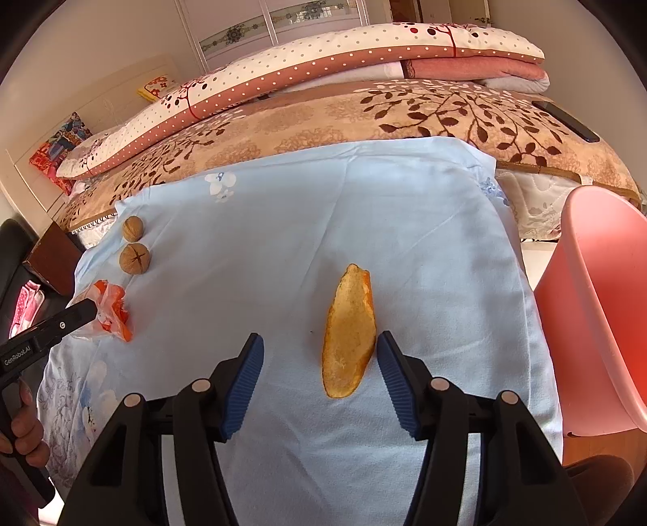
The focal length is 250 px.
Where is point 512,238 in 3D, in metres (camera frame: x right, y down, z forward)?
(0.146, -0.028, 0.147)

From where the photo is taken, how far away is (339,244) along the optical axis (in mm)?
177

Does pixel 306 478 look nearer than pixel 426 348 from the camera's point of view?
Yes

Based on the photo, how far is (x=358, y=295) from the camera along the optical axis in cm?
12.9

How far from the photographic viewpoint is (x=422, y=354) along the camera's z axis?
119 millimetres

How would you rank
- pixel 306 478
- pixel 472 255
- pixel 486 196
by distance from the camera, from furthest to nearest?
1. pixel 486 196
2. pixel 472 255
3. pixel 306 478

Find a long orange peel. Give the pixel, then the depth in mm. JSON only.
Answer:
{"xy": [350, 336], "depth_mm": 120}

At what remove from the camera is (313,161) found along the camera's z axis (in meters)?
0.232

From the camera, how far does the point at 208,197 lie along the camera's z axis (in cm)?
26.1

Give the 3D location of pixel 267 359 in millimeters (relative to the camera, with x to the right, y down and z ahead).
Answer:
(-31, 49, 136)

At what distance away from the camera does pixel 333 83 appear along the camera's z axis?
1.329ft

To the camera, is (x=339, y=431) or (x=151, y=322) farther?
(x=151, y=322)

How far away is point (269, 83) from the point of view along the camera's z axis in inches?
16.05

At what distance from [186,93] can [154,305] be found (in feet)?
1.898

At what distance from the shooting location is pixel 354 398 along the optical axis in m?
0.113

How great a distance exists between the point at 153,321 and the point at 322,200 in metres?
0.178

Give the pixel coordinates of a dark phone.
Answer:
(566, 121)

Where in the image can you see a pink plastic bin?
(599, 308)

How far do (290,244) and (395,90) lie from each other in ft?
1.112

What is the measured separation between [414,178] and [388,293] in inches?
4.56

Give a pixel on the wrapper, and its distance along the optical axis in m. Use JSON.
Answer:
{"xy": [111, 310], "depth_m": 0.154}
